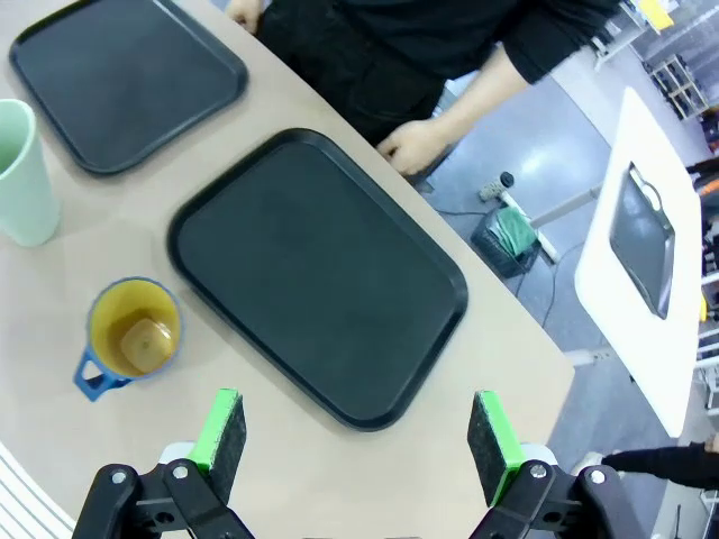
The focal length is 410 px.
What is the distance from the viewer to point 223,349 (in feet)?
1.333

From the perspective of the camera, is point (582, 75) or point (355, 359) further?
point (582, 75)

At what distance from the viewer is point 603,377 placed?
1915 millimetres

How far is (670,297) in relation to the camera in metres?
0.859

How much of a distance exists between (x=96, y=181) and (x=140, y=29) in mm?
264

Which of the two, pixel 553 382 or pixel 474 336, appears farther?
pixel 553 382

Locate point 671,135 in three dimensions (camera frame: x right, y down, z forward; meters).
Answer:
(3.729, -1.733, 3.614)

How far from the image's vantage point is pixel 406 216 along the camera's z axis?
53.3 centimetres

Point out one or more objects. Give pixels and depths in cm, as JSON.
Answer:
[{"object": "mug", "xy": [129, 338], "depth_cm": 36.5}]

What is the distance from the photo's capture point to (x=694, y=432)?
242.0cm

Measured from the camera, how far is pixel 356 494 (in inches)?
16.49

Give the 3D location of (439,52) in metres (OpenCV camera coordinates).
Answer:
(0.112, -0.322, 0.505)

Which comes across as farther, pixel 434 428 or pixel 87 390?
pixel 434 428

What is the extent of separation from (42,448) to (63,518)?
7.6 centimetres

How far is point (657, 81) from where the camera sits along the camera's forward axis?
12.421ft

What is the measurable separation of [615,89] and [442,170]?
111.52 inches

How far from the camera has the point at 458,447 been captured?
0.489 meters

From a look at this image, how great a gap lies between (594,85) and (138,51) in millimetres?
3683
